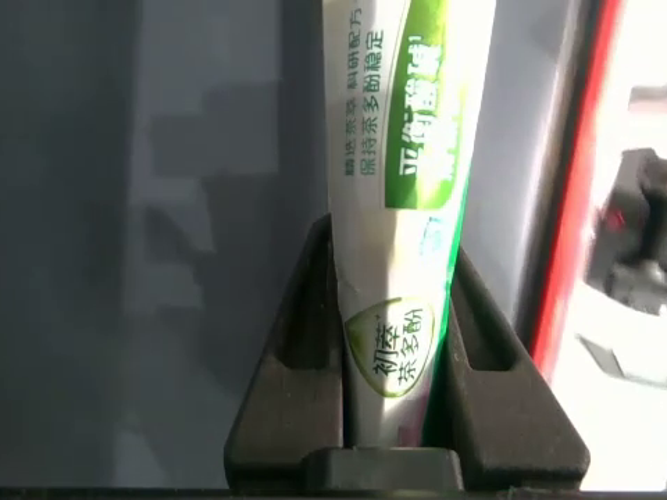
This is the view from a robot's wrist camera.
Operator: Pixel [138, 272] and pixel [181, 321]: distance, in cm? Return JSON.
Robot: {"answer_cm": 2.5}
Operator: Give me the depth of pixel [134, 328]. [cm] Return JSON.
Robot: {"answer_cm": 17.9}
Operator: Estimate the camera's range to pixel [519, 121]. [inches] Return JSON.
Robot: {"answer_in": 5.9}
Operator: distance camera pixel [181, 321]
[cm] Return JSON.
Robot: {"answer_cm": 17.6}
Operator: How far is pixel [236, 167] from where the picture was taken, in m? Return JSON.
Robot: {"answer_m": 0.166}
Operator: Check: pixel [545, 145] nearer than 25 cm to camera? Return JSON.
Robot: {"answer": true}
